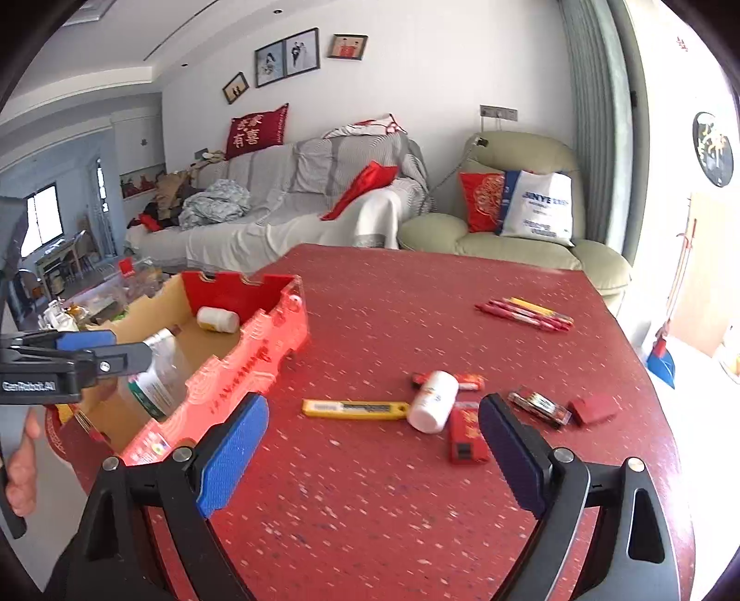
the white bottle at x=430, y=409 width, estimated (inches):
1.3
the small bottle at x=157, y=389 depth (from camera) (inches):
8.7
